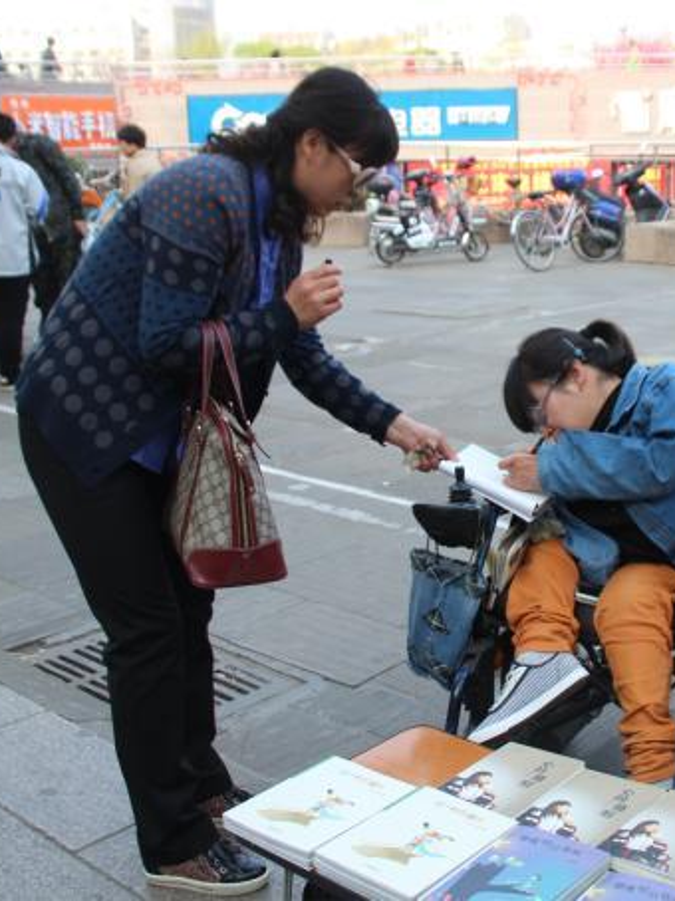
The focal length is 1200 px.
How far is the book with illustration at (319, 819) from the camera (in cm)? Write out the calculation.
Opposite edges: (223, 823), (414, 786)
Physical span ≈ 35.6 cm
Span in the image = √((414 - 223)² + (823 - 786)²) = 195 px
Depth = focal length · physical span / span in the image = 1200 · 35.6 / 195 = 219.1 cm
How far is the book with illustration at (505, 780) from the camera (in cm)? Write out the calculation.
Opposite edges: (442, 789), (584, 765)
Physical span ≈ 27.9 cm
Span in the image = √((584 - 442)² + (789 - 765)²) = 144 px
Depth = focal length · physical span / span in the image = 1200 · 27.9 / 144 = 232.5 cm
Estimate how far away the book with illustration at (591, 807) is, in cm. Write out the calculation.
Opposite edges: (518, 819), (664, 792)
Physical span ≈ 27.8 cm
Span in the image = √((664 - 518)² + (819 - 792)²) = 148 px
Depth = focal length · physical span / span in the image = 1200 · 27.8 / 148 = 225.4 cm
